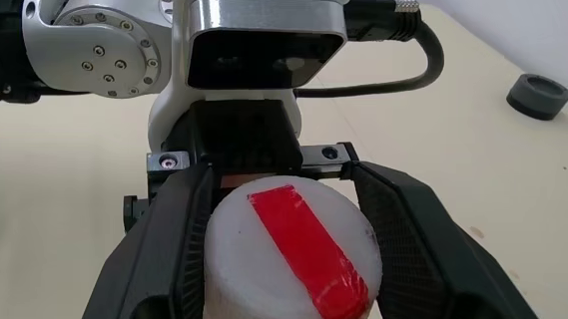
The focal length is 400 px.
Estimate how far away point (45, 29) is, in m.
0.193
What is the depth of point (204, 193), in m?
0.088
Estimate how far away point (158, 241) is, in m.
0.069
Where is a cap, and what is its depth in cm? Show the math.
Location: (291, 278)
Opposite edges: (205, 276), (381, 276)
Apparent span = 381 - 205 = 176 px
Physical span ≈ 3.4 cm
Depth = focal length × physical span / apparent span = 400 × 3.4 / 176 = 7.7 cm
